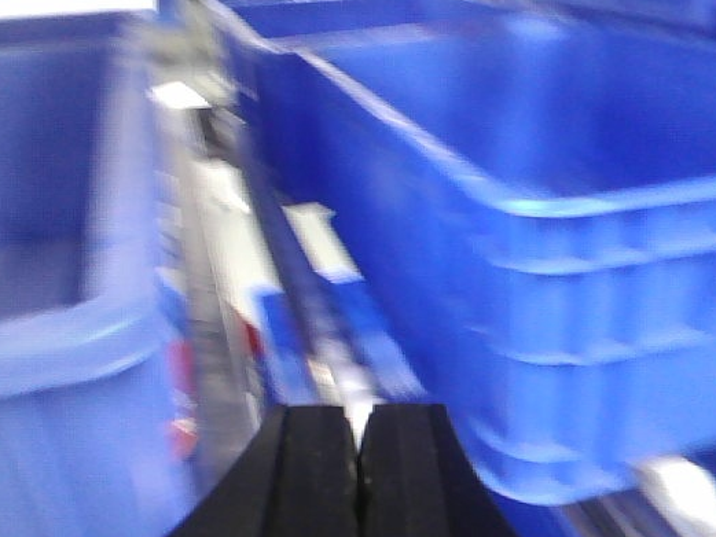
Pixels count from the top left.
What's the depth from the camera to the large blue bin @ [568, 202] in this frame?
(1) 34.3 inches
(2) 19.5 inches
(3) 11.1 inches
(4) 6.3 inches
3
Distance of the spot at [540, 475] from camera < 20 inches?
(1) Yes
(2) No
1
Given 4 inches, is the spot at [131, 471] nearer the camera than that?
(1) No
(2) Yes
1
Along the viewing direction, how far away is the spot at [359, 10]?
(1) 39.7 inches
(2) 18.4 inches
1
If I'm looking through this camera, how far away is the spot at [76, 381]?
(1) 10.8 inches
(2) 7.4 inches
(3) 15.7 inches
2
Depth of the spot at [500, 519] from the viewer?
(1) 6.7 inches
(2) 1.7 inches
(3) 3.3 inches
3
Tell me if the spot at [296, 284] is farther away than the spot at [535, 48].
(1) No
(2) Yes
1
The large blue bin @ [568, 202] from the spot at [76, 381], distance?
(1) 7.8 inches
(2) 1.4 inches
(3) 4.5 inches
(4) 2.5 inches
1
